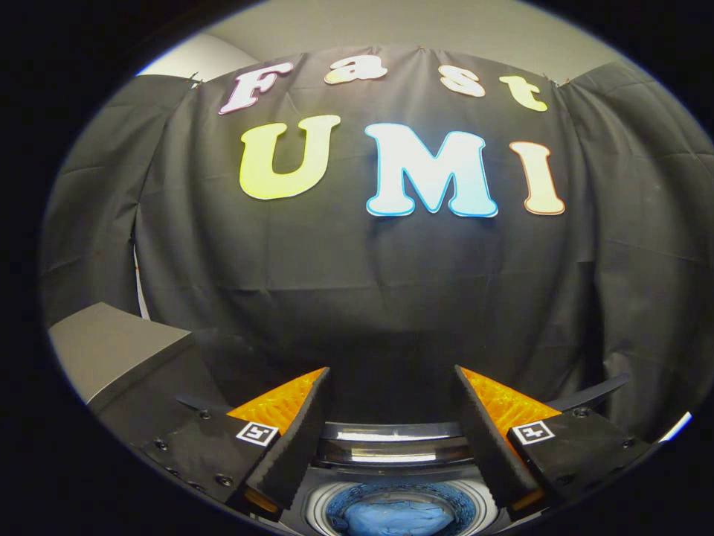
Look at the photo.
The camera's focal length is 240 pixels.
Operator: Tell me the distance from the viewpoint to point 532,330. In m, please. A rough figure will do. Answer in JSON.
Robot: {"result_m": 0.58}
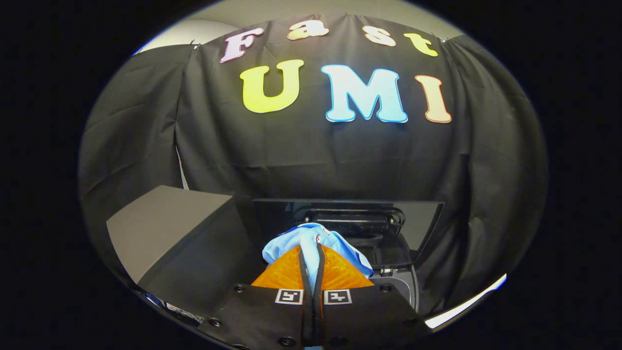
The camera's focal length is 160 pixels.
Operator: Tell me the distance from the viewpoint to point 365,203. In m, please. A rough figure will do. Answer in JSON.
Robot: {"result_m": 0.26}
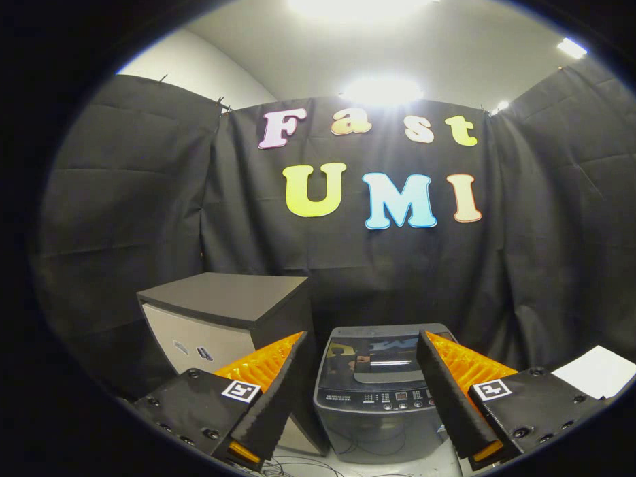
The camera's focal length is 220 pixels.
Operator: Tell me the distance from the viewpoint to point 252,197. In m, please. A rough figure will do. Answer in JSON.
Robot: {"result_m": 1.10}
